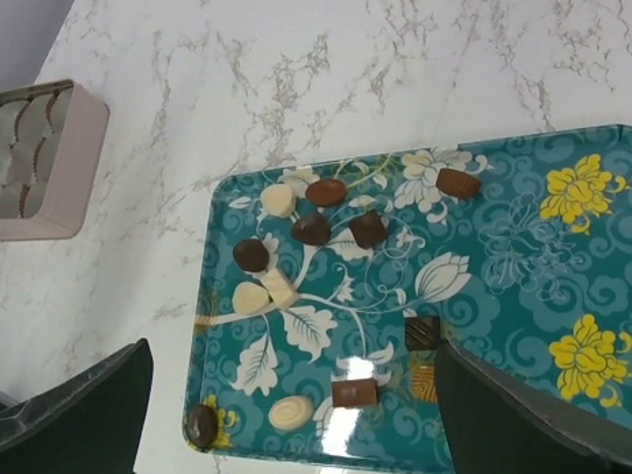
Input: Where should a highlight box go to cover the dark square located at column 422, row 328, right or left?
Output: right
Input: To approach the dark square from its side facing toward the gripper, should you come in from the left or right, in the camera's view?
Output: left
